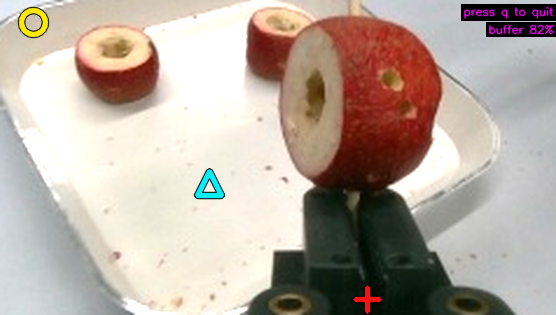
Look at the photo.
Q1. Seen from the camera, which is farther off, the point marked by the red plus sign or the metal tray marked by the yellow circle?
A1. metal tray marked by the yellow circle

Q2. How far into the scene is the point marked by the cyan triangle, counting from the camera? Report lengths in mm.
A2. 173

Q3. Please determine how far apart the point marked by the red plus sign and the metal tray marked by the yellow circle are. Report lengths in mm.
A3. 179

